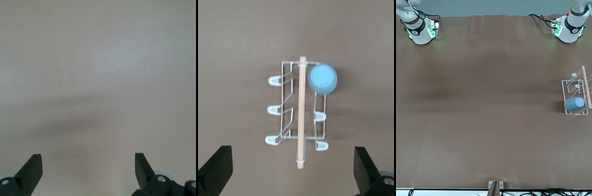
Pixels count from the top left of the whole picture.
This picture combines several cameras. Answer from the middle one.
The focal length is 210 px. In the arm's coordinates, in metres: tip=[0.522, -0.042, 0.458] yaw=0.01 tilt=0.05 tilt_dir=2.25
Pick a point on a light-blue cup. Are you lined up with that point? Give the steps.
Light-blue cup: at (322, 79)
Going straight down, the gripper lands at: (305, 102)
Error right in the image: about 0.039 m
Error up in the image: about 0.048 m
Image right, in the arm's axes = (cos(yaw), sin(yaw)) = (cos(0.01), sin(0.01)) = (1.000, 0.010)
Image up, in the arm's axes = (-sin(yaw), cos(yaw)) = (-0.010, 1.000)
Move = error right * image right + error up * image up = 0.039 * (1.000, 0.010) + 0.048 * (-0.010, 1.000) = (0.039, 0.048) m
New position = tip + move = (0.522, -0.042) + (0.039, 0.048) = (0.561, 0.006) m
Distance to move = sqrt(0.039^2 + 0.048^2) = 0.062 m
Lined up (within 0.02 m)? 0.062 >= 0.02, so no
